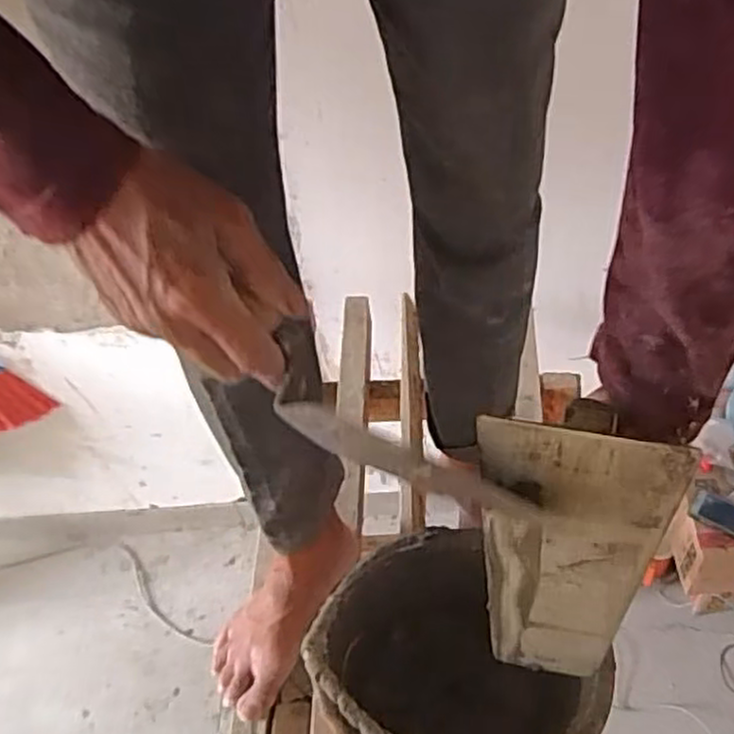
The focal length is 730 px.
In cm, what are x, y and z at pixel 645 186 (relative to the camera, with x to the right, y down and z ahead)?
(13.5, -8.5, 34.7)

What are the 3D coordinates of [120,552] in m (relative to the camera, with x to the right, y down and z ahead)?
(-0.590, 0.469, 1.873)

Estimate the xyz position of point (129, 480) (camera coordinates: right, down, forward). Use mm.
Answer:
(-525, 270, 1756)

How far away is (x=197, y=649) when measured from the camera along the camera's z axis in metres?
1.67

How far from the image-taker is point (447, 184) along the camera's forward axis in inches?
23.20

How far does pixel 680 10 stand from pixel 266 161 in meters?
0.33

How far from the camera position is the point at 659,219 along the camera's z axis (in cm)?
34.7

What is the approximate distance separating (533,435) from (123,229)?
8.66 inches

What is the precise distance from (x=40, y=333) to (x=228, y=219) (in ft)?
3.90

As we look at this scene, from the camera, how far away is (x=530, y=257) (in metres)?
0.66

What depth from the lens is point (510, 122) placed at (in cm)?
53.6

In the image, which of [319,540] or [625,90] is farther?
[625,90]

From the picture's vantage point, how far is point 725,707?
138.6cm

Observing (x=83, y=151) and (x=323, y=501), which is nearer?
(x=83, y=151)

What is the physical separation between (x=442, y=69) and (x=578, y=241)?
878 millimetres

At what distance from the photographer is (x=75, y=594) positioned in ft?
5.87

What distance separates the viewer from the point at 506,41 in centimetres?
50.8

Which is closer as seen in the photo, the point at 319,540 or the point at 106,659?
the point at 319,540

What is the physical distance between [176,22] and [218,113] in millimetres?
53

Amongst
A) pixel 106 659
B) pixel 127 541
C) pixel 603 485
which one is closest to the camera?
pixel 603 485

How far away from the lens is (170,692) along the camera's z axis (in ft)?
5.24

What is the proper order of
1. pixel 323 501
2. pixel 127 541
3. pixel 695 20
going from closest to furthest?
1. pixel 695 20
2. pixel 323 501
3. pixel 127 541

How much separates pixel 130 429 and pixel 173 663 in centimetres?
52.6
